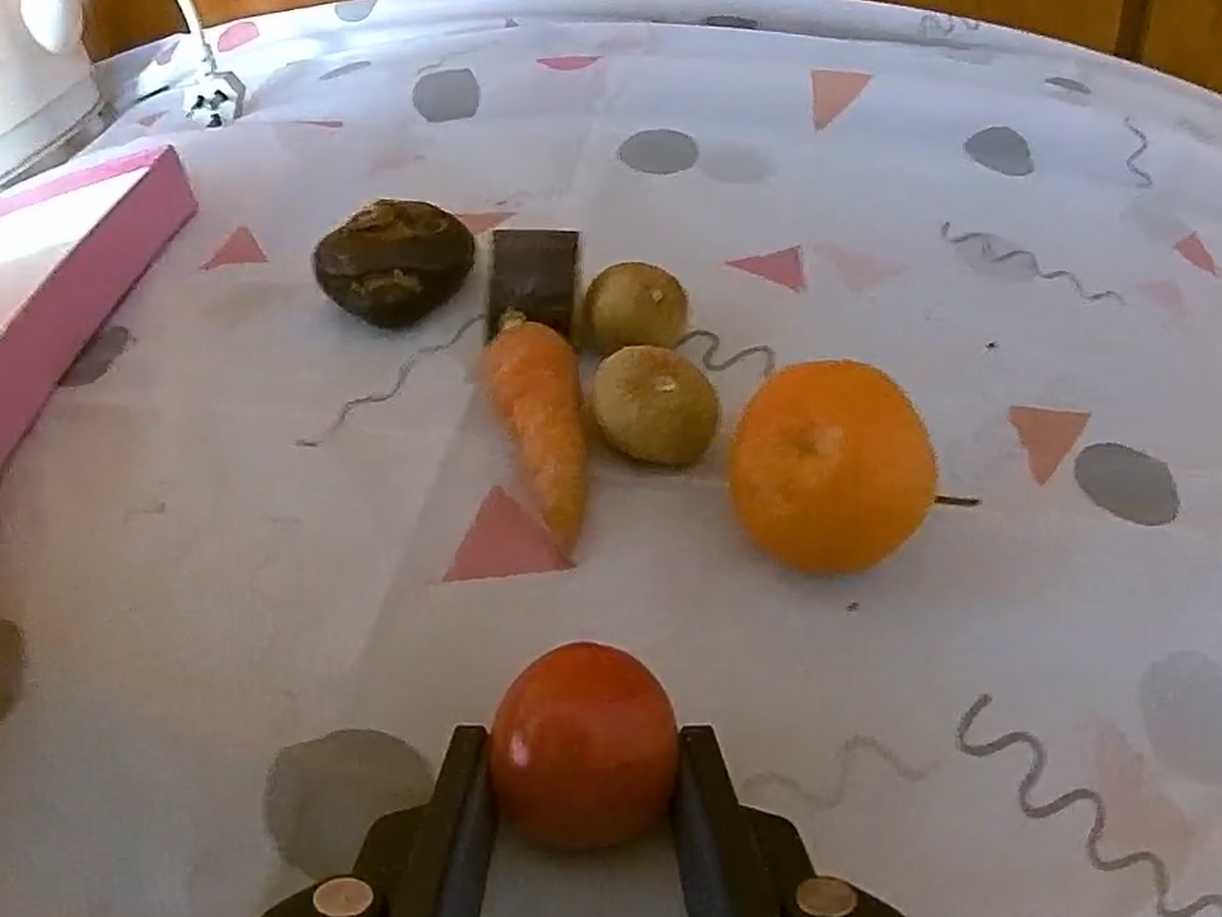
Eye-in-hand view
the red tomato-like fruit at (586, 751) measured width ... 2.7 centimeters
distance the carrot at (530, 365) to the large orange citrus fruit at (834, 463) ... 7.0 centimeters
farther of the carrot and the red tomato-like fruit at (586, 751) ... The carrot
